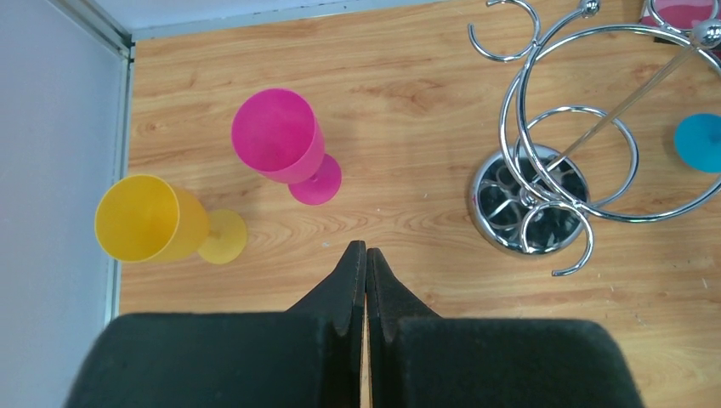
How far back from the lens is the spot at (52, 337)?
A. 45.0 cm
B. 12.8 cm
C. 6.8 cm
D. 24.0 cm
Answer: A
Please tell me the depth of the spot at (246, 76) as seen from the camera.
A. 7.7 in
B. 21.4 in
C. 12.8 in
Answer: B
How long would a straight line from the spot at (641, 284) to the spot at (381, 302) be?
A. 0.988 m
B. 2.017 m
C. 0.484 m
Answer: C
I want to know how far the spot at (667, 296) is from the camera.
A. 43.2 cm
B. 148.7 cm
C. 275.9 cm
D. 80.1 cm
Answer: A
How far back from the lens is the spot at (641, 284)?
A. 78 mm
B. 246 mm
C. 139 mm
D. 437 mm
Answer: D
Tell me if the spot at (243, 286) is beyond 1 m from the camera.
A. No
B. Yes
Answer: A
